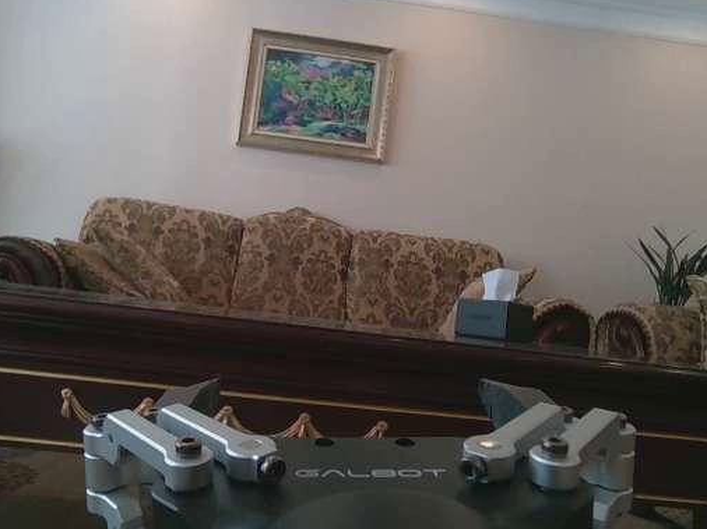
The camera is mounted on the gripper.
The table at pixel (x=305, y=346) or the spot at (x=424, y=154), which one's closer? the table at pixel (x=305, y=346)
Estimate how far from the lens the spot at (x=689, y=466) is. 84 cm
the depth at the spot at (x=527, y=201)? 312 cm
the spot at (x=14, y=272) further from lens than the spot at (x=220, y=48)
Return a boolean. false
Under 400 cm from the camera, the spot at (x=126, y=250)? Return a boolean. true
From where this photo was taken, how far away is the spot at (x=2, y=364)? 73 cm
